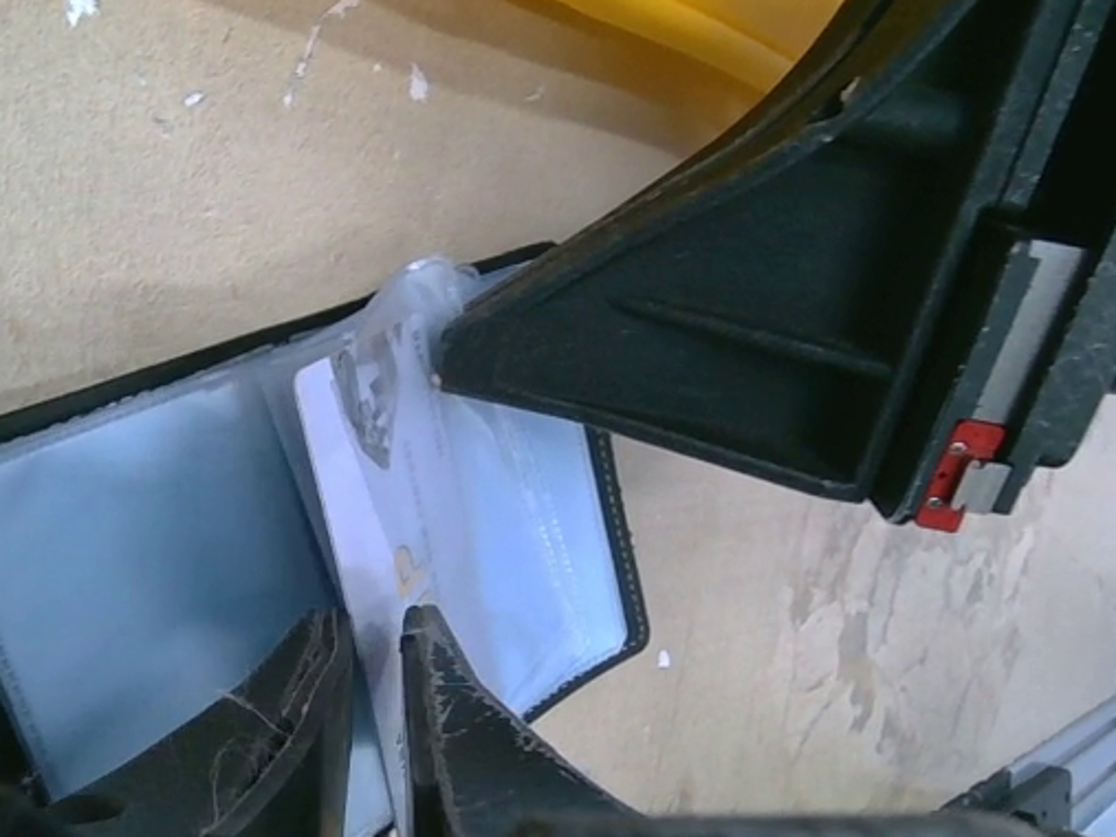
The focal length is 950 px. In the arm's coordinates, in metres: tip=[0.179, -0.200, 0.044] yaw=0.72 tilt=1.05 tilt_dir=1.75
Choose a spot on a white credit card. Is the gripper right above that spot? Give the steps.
White credit card: pixel (388, 487)
Going straight down, the gripper lands at: (253, 605)
Gap right in the picture ≈ 0.013 m
Gap up in the picture ≈ 0.022 m
Picture right, in the arm's axes = (cos(yaw), sin(yaw)) = (cos(0.72), sin(0.72)) = (0.752, 0.659)
Picture up, in the arm's axes = (-sin(yaw), cos(yaw)) = (-0.659, 0.752)
Move = gap right * picture right + gap up * picture up = 0.013 * (0.752, 0.659) + 0.022 * (-0.659, 0.752) = (-0.005, 0.025) m
Goal = tip + move = (0.179, -0.200) + (-0.005, 0.025) = (0.174, -0.175) m
Length of the move = sqrt((-0.005)^2 + 0.025^2) = 0.025 m
Lined up (within 0.02 m)? 0.025 >= 0.02, so no
